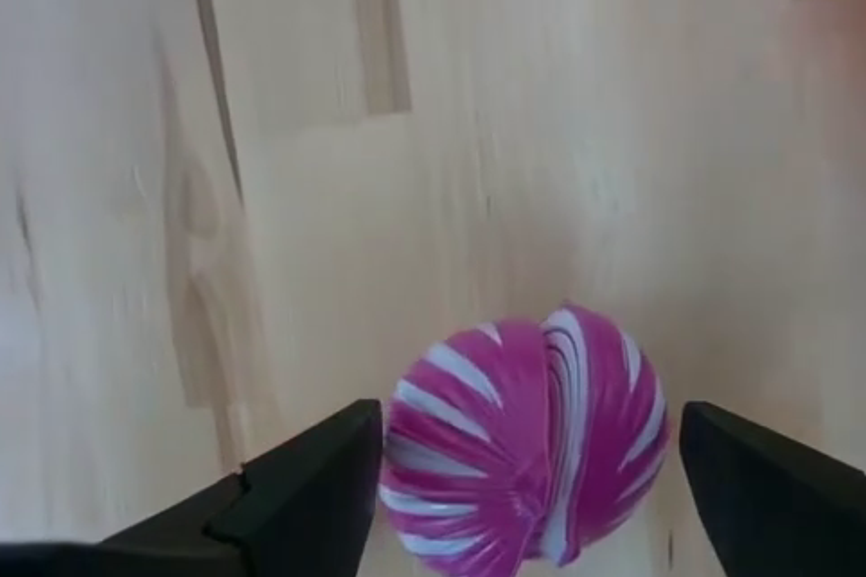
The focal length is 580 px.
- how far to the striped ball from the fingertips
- about 1.4 cm
